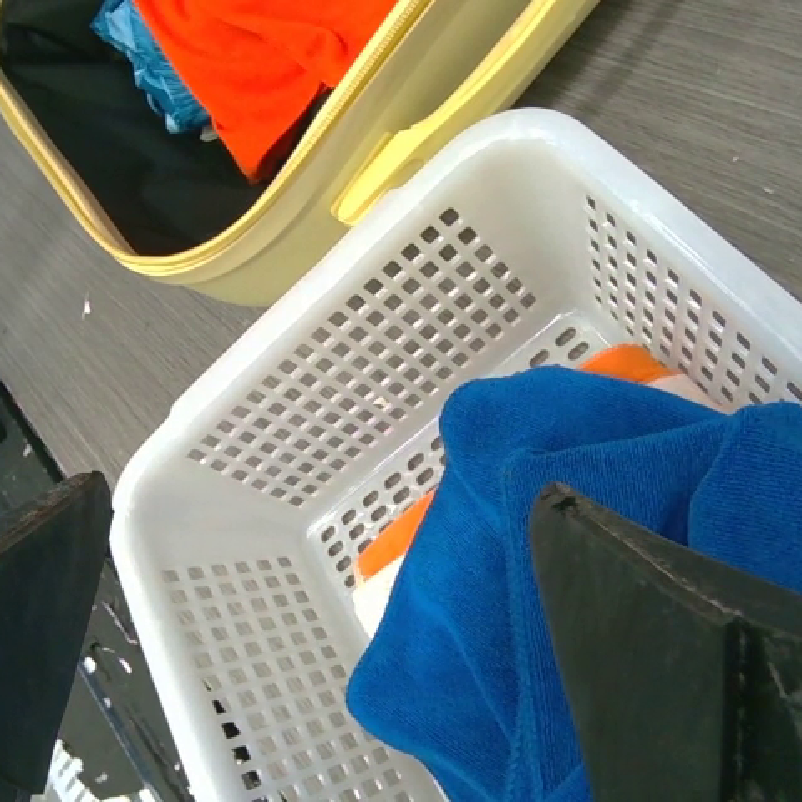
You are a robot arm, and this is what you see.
> Which lies at a greater distance from the gripper's fingertips, the cloth at (258, 50) or the blue towel at (730, 483)?
the cloth
> For the white perforated basket at (528, 259) to end up at the blue towel at (730, 483), does it shift right or left?
right
> The blue towel at (730, 483) is fixed in place. Closer to the camera or farther from it: which way does the white perforated basket at (528, 259) have to go to reach it?
closer
> To reach the white perforated basket at (528, 259) in this image, which way should the cloth at (258, 50) go vertically?
down
